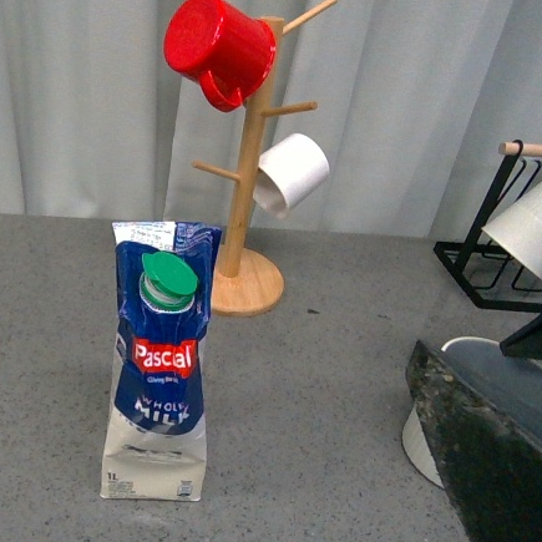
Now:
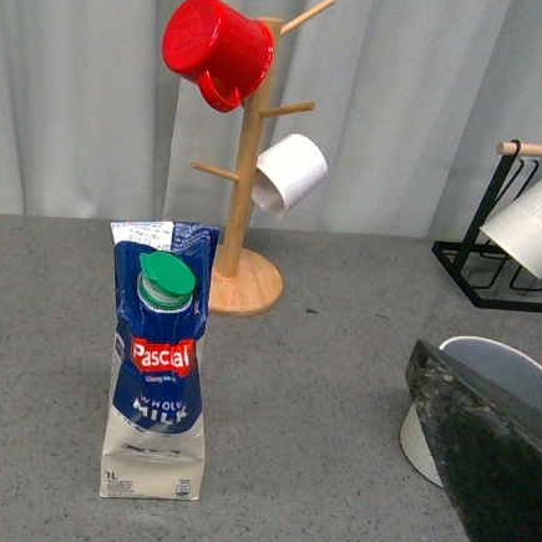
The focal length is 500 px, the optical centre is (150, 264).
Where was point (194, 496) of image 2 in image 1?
[196, 497]
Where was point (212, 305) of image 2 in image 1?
[214, 306]
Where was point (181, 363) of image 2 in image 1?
[183, 364]
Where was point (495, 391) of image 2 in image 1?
on the gripper
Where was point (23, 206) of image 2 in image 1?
[23, 205]
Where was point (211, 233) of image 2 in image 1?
[213, 233]
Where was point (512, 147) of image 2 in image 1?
[515, 147]
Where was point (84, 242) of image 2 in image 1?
[84, 241]
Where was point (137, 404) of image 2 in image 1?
[139, 405]
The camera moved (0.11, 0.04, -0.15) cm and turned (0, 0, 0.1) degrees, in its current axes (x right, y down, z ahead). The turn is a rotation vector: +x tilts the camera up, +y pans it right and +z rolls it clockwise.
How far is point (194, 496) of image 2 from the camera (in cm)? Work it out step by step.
Match in image 1: (196, 497)
Lens distortion: small
With the camera's turn undone = (196, 497) rotated by (0, 0, -0.1) degrees = (196, 497)
Disparity in x = 196 - 194 = 2 px, too small to triangulate
Depth ≈ 36.5 cm
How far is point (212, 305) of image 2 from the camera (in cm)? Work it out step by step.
Match in image 1: (214, 306)
Lens distortion: small
With the camera's turn undone = (214, 306) rotated by (0, 0, -0.1) degrees = (214, 306)
Disparity in x = 214 - 212 = 2 px, too small to triangulate
Depth ≈ 54.6 cm
